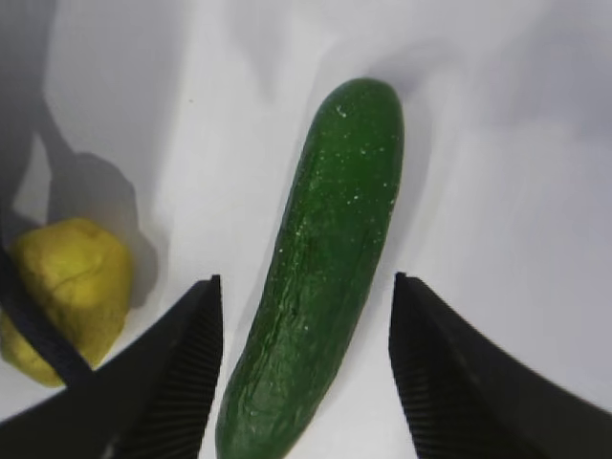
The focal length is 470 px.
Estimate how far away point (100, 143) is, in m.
0.213
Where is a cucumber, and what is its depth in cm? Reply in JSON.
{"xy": [330, 241], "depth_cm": 16.6}
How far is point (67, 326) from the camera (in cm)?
17.9
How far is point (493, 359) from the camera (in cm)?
8.1
